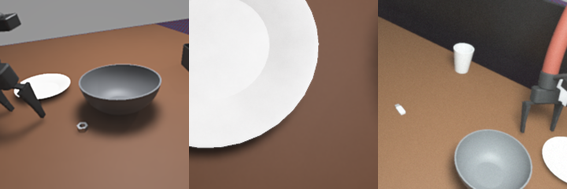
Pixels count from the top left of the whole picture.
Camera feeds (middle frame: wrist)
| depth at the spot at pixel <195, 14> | 19 cm |
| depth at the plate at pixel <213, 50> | 19 cm |
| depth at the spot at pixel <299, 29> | 19 cm |
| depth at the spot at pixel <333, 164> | 19 cm |
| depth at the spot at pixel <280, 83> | 18 cm |
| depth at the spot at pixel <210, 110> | 17 cm |
